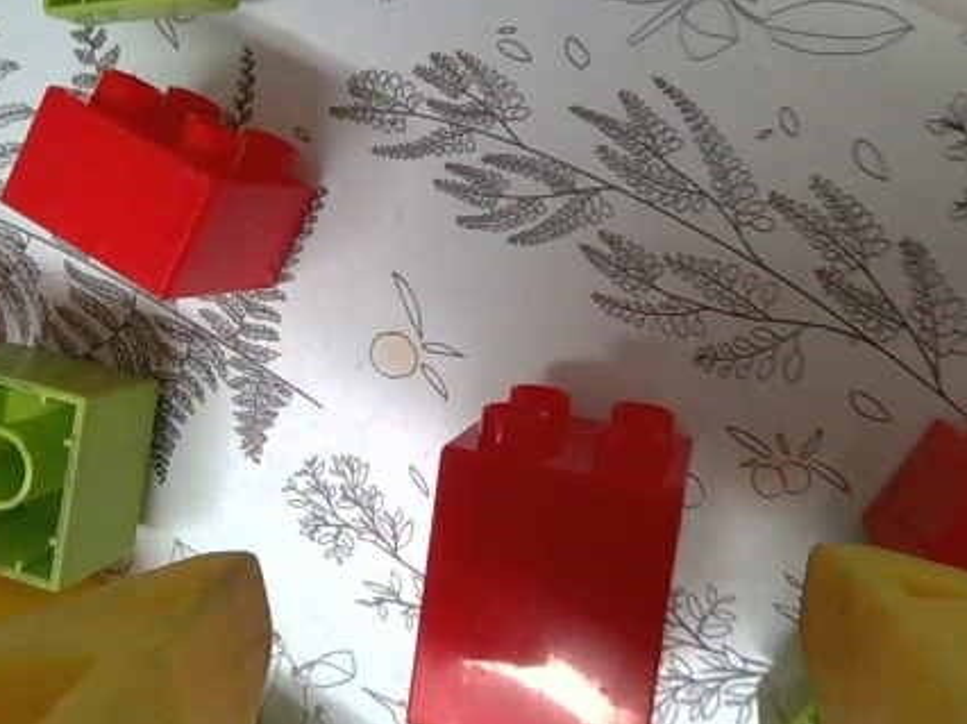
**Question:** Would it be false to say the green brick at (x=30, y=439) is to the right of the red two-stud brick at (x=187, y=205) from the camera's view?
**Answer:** yes

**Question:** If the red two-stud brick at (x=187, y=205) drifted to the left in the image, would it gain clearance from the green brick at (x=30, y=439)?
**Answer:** no

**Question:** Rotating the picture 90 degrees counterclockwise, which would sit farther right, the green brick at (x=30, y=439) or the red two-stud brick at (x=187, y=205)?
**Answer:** the green brick

